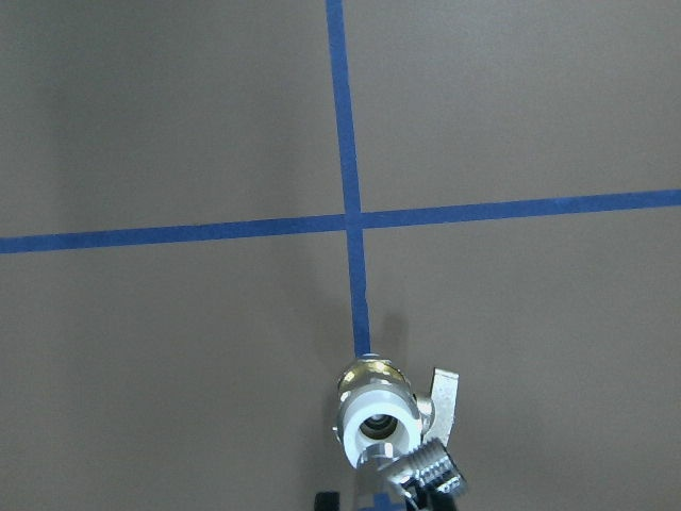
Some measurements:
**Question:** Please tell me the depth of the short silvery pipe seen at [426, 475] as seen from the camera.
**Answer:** 16.7cm

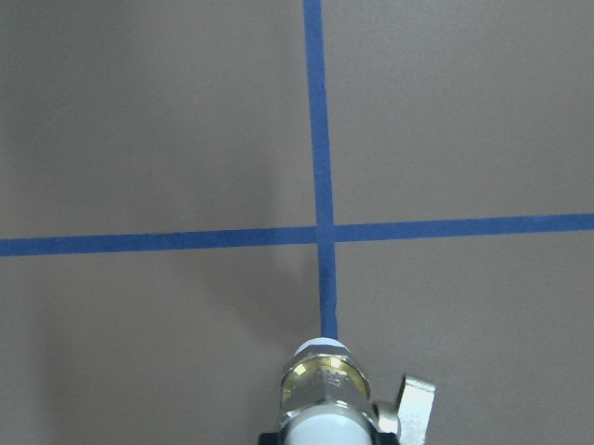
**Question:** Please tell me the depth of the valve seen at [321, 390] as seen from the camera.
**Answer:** 16.9cm

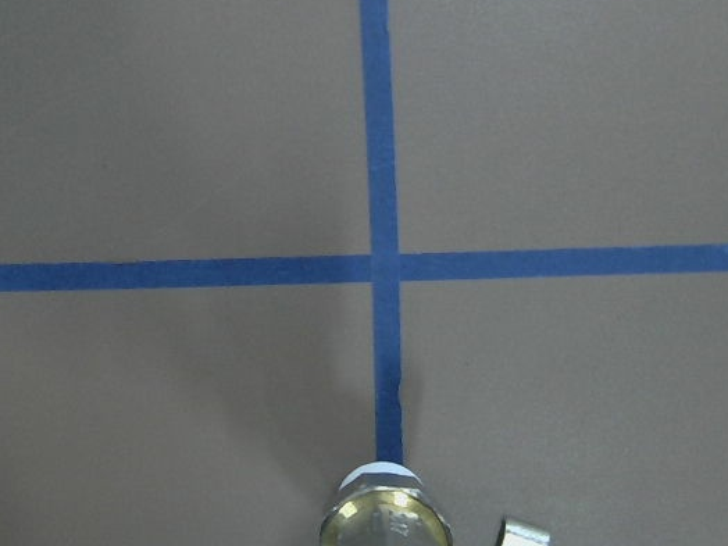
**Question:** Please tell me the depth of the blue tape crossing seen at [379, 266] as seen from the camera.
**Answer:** 23.3cm

